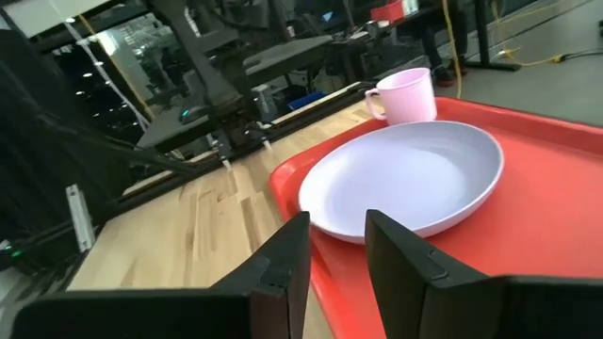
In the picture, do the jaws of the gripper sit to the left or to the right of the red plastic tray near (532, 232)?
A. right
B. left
B. left
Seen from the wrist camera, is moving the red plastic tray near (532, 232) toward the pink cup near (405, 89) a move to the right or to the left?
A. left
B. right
A. left
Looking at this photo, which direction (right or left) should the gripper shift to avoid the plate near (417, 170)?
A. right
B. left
B. left
